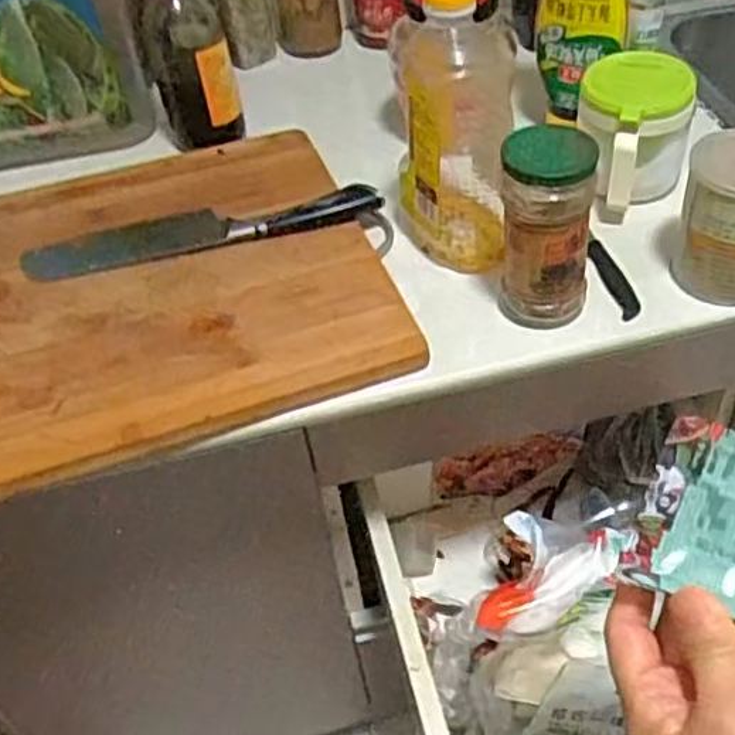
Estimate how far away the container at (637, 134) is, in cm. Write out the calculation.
Opposite edges: (620, 52), (620, 220)
Real size: about 14.4 cm
Size in pixels = 220 - 52 = 168 px
Focal length: about 850 px
Distance from the camera = focal length * real size / size in pixels = 850 * 14.4 / 168 = 72.9 cm
